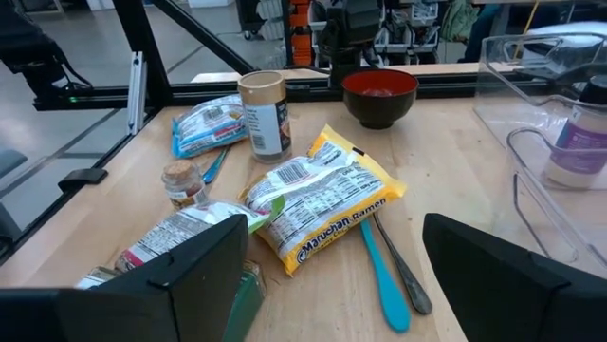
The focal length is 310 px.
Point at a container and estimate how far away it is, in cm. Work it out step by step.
Pixel: (262, 90)
Edge pixels: (260, 71), (270, 163)
Apparent span = sqrt((270 - 260)**2 + (163 - 71)**2) = 93 px
True span ~ 11.9 cm
Distance = focal length * true span / apparent span = 310 * 11.9 / 93 = 39.7 cm
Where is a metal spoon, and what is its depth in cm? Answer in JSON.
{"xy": [422, 304], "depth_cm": 24.5}
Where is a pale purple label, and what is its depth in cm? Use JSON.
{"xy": [576, 138], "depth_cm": 31.3}
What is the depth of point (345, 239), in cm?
30.9
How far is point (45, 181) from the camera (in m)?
1.924
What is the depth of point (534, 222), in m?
0.212
